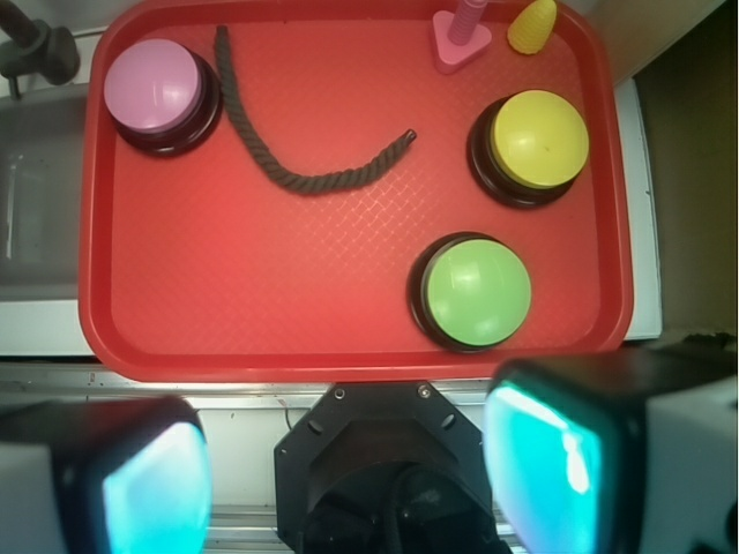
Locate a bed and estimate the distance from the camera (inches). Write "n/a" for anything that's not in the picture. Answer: n/a
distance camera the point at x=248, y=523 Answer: Roughly 10.7 inches
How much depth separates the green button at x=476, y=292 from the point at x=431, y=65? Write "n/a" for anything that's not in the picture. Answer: Roughly 1.7 inches
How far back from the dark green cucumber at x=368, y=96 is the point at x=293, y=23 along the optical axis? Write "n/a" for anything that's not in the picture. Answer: n/a
